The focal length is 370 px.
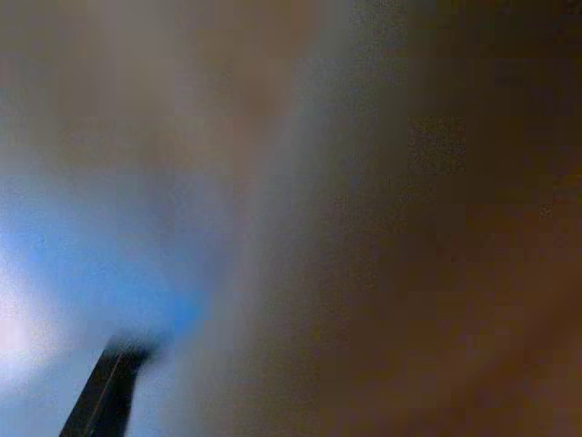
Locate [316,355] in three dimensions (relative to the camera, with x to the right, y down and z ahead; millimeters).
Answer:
(6, 31, 81)

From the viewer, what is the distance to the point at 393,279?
78mm

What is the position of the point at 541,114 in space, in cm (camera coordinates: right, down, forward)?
(6.9, -2.7, 10.1)

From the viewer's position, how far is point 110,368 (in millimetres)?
69

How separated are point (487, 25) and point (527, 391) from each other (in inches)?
2.96

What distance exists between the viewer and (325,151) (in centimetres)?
7.4

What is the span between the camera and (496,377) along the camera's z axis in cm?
7.8

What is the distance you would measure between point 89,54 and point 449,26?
0.069 meters

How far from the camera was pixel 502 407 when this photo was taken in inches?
3.10

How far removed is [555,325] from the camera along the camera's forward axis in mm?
76

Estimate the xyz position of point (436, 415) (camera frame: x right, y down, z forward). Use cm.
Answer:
(3.2, 4.5, 8.0)

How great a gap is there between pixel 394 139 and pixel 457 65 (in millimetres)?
18

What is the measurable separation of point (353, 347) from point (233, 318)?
27 millimetres

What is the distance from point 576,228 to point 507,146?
0.022 meters

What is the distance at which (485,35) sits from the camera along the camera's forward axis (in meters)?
0.068

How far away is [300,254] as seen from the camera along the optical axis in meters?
0.078

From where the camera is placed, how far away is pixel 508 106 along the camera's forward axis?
7.1 cm
